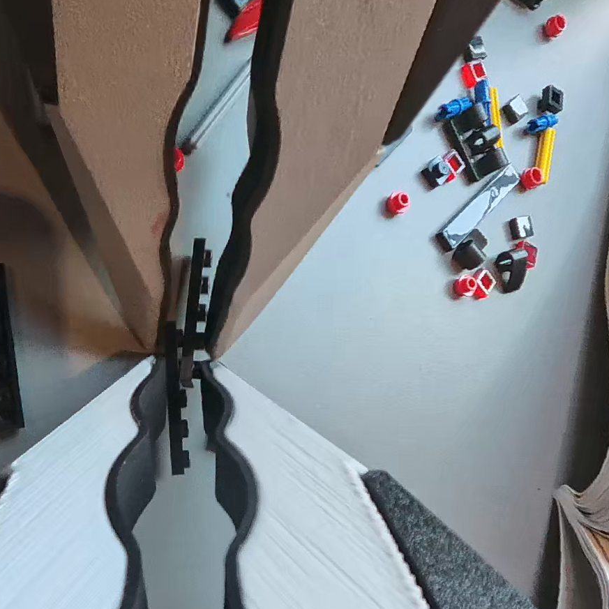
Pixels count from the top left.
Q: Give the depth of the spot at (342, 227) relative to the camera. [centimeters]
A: About 19.8 cm.
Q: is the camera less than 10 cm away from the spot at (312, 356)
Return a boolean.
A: False
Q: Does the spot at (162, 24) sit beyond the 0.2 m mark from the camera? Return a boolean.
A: False
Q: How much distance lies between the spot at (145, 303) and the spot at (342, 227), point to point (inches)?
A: I'd say 3.4 in.
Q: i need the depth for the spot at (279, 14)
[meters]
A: Around 0.107 m.
